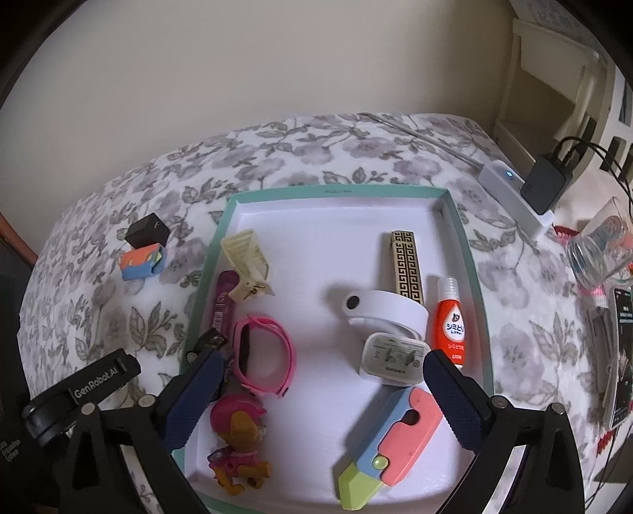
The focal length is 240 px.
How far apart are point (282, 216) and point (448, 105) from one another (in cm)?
42.3

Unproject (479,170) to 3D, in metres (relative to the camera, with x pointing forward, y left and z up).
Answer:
(0.271, -0.228, 0.155)

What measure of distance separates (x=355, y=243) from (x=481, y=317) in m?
0.13

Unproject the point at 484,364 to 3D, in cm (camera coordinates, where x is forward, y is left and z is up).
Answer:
(14.3, -12.1, -6.4)

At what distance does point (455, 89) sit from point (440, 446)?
563 mm

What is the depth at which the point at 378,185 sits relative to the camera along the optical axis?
0.23m

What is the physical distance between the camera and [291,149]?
323 mm

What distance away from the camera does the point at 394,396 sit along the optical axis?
0.490ft

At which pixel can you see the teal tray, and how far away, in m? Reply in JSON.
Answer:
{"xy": [467, 253], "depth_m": 0.182}

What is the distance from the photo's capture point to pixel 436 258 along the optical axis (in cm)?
21.1

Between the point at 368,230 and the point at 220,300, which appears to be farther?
the point at 368,230

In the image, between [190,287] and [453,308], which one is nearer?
[453,308]

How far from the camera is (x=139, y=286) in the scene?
0.788 feet

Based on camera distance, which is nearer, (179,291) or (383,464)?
(383,464)

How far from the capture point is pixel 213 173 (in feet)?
1.06

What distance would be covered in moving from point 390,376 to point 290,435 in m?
0.09

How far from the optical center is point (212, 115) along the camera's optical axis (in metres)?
0.37

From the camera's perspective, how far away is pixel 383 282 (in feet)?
0.67
